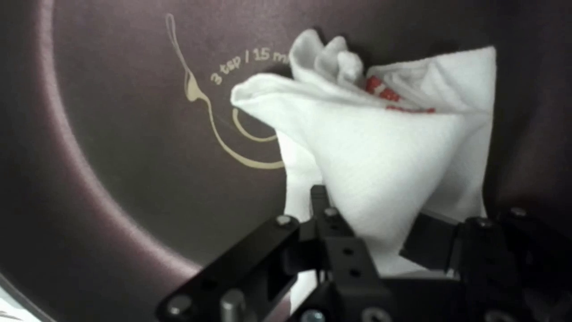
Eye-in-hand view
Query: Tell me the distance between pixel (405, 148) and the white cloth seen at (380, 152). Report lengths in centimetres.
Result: Somewhere around 0.9cm.
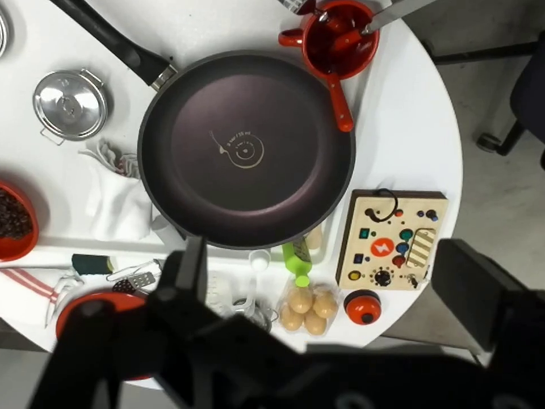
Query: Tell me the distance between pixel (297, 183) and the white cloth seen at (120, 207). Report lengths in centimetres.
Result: Somewhere around 28.9cm.
